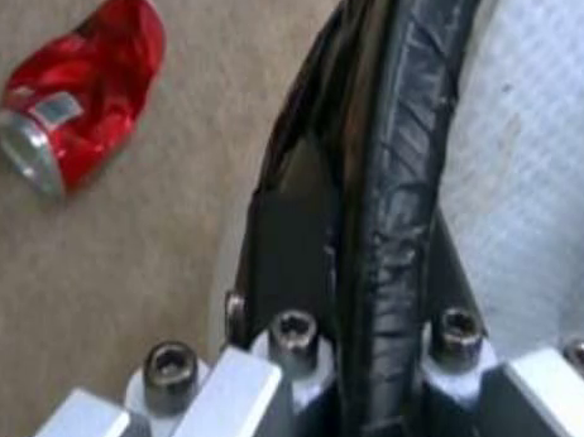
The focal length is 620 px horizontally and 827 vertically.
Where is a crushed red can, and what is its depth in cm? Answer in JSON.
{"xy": [82, 90], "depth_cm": 40.4}
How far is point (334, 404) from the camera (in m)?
0.090
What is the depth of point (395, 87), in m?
0.091
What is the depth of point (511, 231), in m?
0.136
